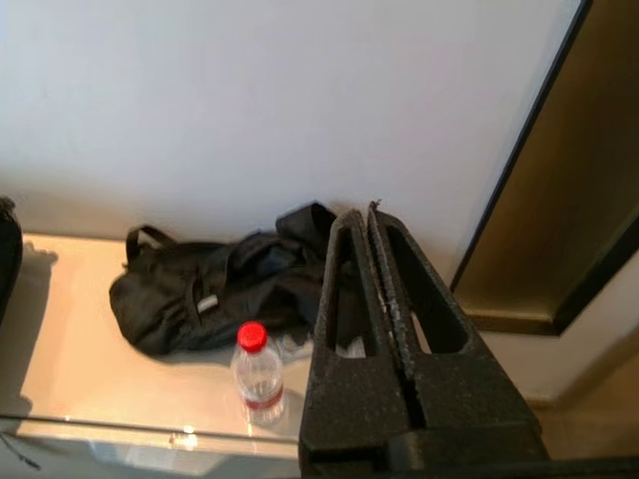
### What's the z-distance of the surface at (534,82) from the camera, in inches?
21.8 in.

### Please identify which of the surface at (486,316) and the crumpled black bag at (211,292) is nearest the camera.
The crumpled black bag at (211,292) is closest.

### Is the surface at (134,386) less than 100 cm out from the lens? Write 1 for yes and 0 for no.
1

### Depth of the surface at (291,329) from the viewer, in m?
Maybe 0.622 m.

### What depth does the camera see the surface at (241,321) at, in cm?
59.5 cm or so.

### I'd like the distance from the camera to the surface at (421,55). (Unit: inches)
It's about 21.1 in away.

